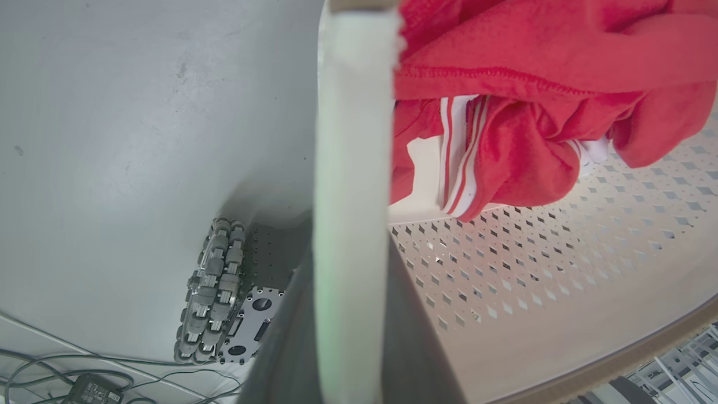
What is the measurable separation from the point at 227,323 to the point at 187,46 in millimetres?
333

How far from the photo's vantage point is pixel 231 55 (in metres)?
0.344

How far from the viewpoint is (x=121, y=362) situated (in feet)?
1.769

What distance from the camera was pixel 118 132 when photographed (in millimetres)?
353

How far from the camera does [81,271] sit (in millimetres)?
427

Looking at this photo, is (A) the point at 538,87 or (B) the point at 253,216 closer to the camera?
(A) the point at 538,87

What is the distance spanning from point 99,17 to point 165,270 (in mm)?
367

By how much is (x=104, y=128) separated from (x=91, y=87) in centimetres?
5.0

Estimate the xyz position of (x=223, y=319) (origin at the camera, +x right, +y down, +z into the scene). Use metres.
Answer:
(-0.155, 0.135, 0.325)

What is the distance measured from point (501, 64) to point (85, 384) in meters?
0.807

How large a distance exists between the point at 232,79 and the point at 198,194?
18.0cm

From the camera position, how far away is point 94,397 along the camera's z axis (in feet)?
1.667

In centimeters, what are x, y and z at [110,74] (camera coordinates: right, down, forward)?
(-29.4, -15.1, 32.0)

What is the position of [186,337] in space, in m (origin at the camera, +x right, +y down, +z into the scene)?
(-0.192, 0.151, 0.312)

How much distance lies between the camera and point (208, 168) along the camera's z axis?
0.410m

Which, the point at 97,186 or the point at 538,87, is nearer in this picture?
the point at 538,87

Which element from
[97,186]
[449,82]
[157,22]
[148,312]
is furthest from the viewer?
[148,312]

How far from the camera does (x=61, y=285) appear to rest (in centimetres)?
42.7

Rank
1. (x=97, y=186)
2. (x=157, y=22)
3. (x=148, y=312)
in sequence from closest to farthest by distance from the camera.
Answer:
(x=157, y=22) → (x=97, y=186) → (x=148, y=312)

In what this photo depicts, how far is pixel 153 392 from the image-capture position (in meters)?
0.602

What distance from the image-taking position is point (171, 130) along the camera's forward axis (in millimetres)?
369

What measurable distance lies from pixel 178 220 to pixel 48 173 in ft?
0.546
